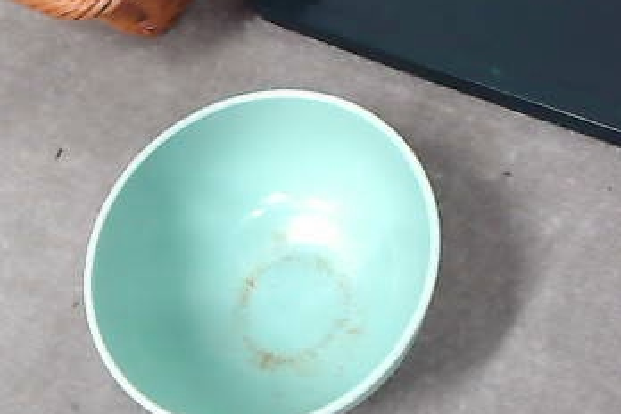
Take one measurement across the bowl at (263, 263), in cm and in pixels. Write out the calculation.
Actual span ≈ 12.0 cm
Edge pixels: (89, 329), (433, 200)
Apparent span = √((433 − 89)² + (329 − 200)²) = 367 px
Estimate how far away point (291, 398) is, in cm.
28.1
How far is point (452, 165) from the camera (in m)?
0.306
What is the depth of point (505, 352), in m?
0.275
